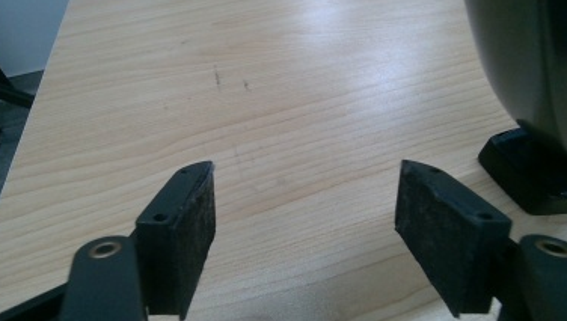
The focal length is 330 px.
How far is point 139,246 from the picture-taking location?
71 millimetres

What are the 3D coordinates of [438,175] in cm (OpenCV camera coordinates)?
(4.4, 0.4, 9.4)

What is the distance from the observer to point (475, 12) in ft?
0.34

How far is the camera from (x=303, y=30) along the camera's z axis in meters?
0.31

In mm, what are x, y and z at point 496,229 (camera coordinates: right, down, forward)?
(45, 15, 70)

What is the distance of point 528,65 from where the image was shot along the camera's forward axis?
0.10 metres

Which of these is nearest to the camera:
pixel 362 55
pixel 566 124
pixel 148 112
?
pixel 566 124

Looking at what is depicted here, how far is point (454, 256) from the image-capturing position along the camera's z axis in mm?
78

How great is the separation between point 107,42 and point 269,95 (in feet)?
0.64

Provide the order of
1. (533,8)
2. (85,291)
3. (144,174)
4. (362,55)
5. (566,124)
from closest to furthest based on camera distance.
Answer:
(85,291), (533,8), (566,124), (144,174), (362,55)

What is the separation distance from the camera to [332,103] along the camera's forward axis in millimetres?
238

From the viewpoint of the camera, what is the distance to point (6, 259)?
168 millimetres

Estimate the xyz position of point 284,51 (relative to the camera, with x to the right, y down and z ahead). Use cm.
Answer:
(0.0, -9.6, 29.0)

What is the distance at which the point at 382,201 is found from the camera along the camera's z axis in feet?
0.58

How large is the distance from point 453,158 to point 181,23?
0.955 ft

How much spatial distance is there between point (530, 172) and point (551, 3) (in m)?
0.11

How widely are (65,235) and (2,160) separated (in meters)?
1.30

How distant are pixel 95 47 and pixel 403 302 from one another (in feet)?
1.13

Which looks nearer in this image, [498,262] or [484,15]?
[498,262]

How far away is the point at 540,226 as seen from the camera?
0.534 ft

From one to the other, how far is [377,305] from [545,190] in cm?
9.8

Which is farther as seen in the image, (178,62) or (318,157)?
(178,62)

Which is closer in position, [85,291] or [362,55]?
[85,291]
